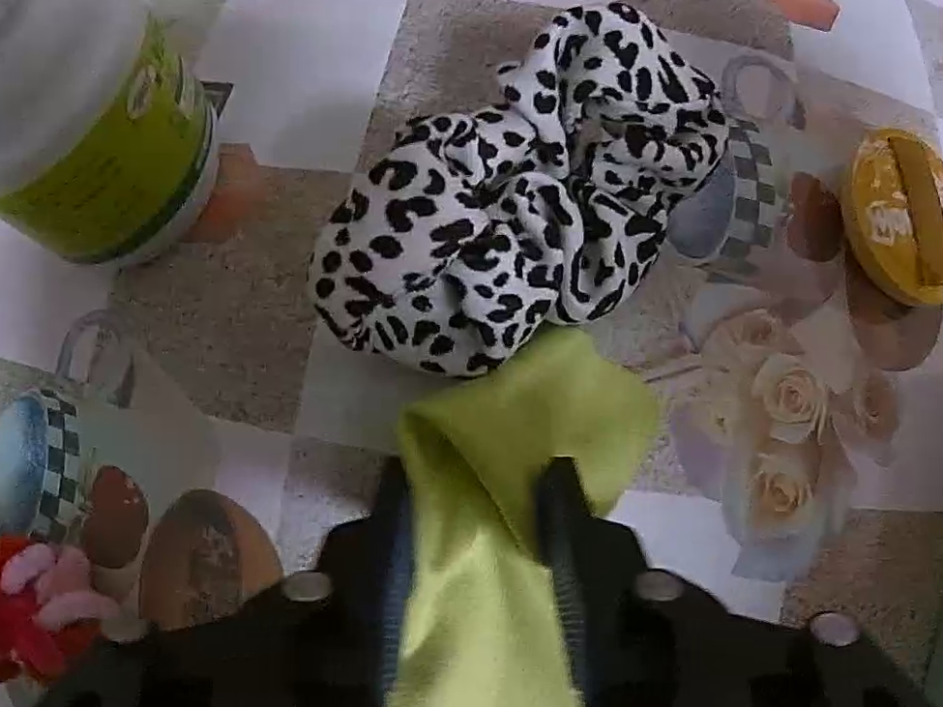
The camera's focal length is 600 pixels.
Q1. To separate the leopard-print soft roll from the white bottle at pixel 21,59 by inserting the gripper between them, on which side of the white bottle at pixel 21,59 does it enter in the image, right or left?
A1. right

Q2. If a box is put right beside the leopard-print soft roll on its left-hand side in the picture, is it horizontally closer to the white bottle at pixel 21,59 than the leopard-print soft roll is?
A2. yes

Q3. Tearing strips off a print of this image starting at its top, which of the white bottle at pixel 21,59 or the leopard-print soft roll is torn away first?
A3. the white bottle

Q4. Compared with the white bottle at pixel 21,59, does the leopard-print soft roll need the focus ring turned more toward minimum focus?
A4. no

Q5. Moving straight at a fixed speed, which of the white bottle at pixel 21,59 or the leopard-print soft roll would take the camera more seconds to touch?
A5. the leopard-print soft roll

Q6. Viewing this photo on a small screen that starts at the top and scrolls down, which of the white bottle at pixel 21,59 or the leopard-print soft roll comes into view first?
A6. the white bottle

